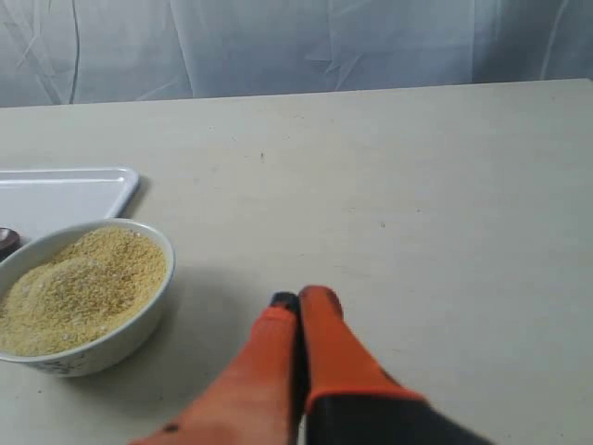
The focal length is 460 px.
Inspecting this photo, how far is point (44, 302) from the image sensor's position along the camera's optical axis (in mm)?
301

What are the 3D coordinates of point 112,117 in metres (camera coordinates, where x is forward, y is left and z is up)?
(0.649, 0.258, 0.120)

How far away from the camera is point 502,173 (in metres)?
0.472

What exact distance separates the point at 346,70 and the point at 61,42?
48.5 centimetres

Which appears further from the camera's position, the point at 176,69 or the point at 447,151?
the point at 176,69

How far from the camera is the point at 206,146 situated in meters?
0.559

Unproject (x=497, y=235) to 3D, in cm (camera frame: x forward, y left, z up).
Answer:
(39.7, -17.5, -2.8)

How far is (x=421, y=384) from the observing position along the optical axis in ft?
0.948

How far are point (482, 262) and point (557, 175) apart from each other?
0.538ft

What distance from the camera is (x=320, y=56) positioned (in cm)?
76.1

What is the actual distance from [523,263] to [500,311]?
0.195ft

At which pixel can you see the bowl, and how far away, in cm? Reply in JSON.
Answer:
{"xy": [101, 344], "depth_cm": 26.5}

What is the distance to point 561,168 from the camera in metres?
0.473

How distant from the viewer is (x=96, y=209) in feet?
1.513

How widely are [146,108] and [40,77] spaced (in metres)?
0.298

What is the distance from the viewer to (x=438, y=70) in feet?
2.519

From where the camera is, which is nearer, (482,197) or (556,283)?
(556,283)

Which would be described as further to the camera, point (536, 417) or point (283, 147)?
point (283, 147)
